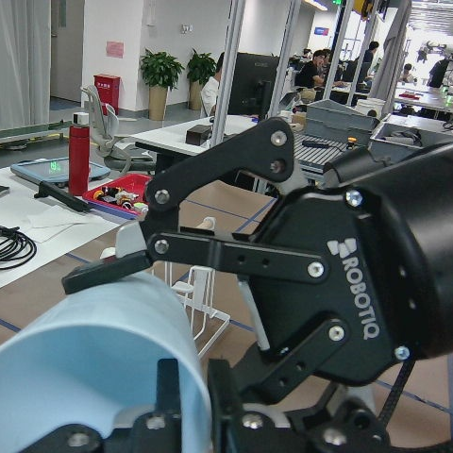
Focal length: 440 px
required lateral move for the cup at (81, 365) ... Left
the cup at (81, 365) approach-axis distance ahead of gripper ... 0.039m
